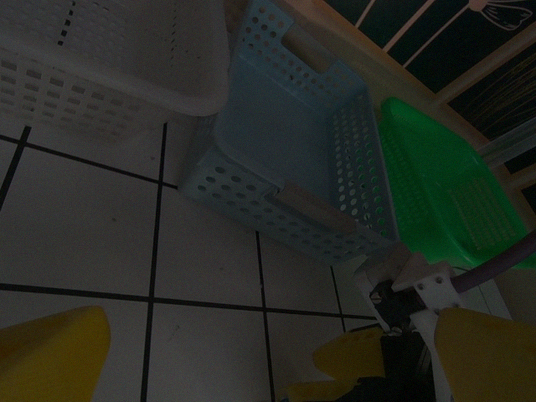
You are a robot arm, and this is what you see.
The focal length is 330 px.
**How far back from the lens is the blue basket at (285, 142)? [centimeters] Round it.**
42

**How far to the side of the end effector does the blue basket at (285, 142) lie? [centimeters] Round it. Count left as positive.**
-2

